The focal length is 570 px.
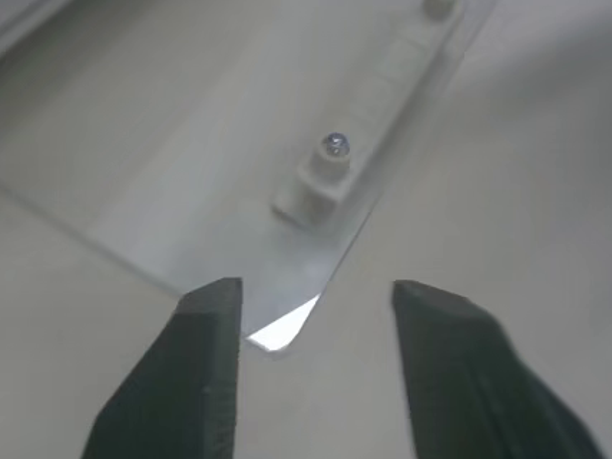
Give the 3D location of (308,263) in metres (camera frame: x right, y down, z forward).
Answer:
(0.001, 0.011, 0.190)

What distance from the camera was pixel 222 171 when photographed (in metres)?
0.206

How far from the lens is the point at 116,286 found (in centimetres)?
18.0

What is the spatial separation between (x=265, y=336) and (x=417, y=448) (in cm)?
9.2

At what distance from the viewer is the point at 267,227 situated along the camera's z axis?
196 mm

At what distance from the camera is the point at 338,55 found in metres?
0.242

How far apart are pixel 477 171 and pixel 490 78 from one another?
51 millimetres

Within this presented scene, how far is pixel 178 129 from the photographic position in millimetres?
214

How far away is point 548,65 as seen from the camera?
251 mm

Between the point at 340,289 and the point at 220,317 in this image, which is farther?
the point at 340,289

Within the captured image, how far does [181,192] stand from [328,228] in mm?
54

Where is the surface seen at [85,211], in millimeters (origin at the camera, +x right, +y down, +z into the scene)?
(-76, -6, 192)

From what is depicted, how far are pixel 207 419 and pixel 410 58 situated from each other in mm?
208

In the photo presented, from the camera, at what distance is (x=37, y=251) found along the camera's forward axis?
18.3 centimetres

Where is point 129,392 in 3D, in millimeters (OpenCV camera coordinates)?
(-21, 20, 67)

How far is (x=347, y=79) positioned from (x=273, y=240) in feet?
0.269

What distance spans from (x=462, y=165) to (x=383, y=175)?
31 millimetres

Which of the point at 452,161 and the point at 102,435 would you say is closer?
the point at 102,435

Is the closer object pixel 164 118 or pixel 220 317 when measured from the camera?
pixel 220 317

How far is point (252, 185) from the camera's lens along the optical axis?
0.670 ft

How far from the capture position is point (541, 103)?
0.239m
